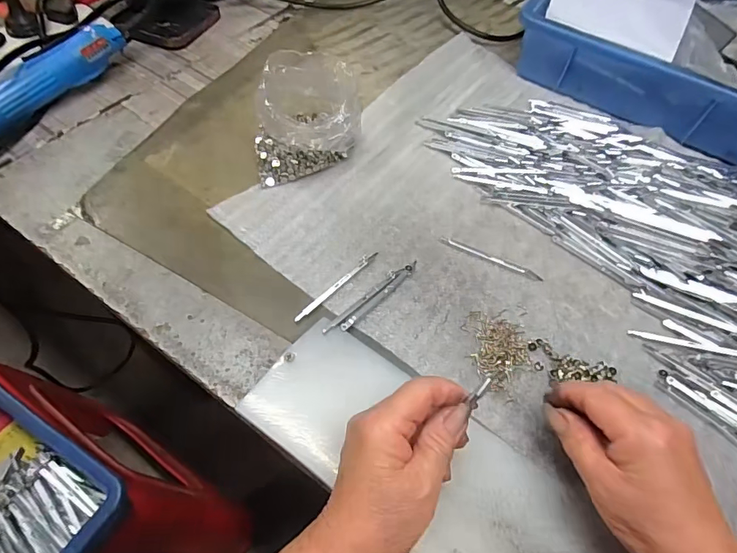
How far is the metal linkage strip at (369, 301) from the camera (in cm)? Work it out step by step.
Opposite edges: (324, 334), (415, 260)
Physical size ≈ 9.5 cm
Apparent size = √((415 - 324)² + (334 - 260)²) = 117 px
Focal length ≈ 450 px
Distance from the camera = focal length · physical size / apparent size = 450 · 9.5 / 117 = 36.5 cm
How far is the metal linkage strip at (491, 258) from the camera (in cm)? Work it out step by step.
Opposite edges: (440, 238), (543, 279)
Physical size ≈ 9.9 cm
Apparent size = √((543 - 440)² + (279 - 238)²) = 111 px
Distance from the camera = focal length · physical size / apparent size = 450 · 9.9 / 111 = 40.1 cm
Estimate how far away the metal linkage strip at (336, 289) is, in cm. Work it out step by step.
Opposite edges: (294, 322), (376, 252)
Physical size ≈ 8.9 cm
Apparent size = √((376 - 294)² + (322 - 252)²) = 108 px
Distance from the camera = focal length · physical size / apparent size = 450 · 8.9 / 108 = 37.1 cm
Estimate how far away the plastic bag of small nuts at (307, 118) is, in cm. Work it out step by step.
Opposite edges: (291, 50), (291, 182)
Physical size ≈ 12.6 cm
Apparent size = 182 - 50 = 132 px
Distance from the camera = focal length · physical size / apparent size = 450 · 12.6 / 132 = 43.0 cm
